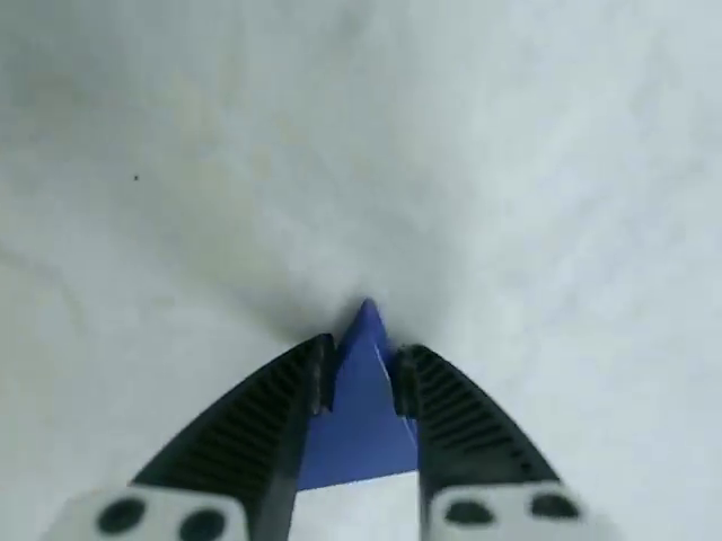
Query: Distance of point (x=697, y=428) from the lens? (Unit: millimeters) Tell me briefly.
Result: Point (x=697, y=428) has a depth from the camera of 115 millimeters.
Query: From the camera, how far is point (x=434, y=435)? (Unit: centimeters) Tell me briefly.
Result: The distance between the lens and point (x=434, y=435) is 9.1 centimeters.
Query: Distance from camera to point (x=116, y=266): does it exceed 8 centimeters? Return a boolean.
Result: True
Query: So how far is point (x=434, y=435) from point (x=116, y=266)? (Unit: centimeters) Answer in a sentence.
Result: The direct distance between point (x=434, y=435) and point (x=116, y=266) works out to 7.6 centimeters.
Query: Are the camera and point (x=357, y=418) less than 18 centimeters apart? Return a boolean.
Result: True
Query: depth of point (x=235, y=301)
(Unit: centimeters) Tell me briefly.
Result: Point (x=235, y=301) is at a depth of 11.2 centimeters.
